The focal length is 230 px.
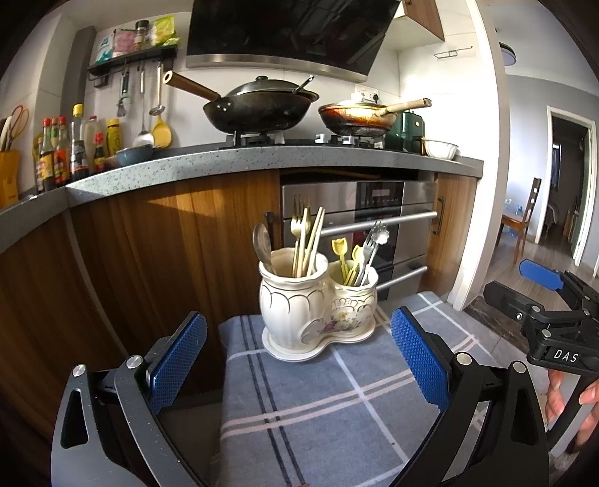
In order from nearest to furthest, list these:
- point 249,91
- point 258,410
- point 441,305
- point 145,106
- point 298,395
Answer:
point 258,410 → point 298,395 → point 441,305 → point 249,91 → point 145,106

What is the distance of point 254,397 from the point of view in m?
0.25

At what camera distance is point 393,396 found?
247mm

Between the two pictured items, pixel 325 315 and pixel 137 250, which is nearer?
pixel 325 315

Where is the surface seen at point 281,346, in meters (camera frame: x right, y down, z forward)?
(-0.026, 0.140, 0.304)

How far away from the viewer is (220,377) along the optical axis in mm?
598

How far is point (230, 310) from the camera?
1.730ft

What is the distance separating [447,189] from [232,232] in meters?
0.80

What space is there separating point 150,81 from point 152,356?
102.3 centimetres

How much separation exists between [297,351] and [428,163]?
2.154 ft

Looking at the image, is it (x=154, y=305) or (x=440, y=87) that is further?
(x=440, y=87)

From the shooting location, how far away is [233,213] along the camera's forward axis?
1.470 feet

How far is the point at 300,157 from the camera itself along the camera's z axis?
437 millimetres

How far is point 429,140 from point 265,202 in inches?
36.11

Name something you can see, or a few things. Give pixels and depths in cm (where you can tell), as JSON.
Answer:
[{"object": "blue-grey plaid cloth", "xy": [318, 405], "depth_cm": 24.6}, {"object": "wooden chair", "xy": [524, 221]}, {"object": "cream double-pot ceramic holder", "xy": [315, 307], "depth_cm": 26.7}, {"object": "metal spoon", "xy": [262, 244], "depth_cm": 27.0}]

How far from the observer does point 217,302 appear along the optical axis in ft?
1.65

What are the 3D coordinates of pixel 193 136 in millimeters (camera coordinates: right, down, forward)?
(-434, -452, 796)

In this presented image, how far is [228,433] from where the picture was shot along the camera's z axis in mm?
201
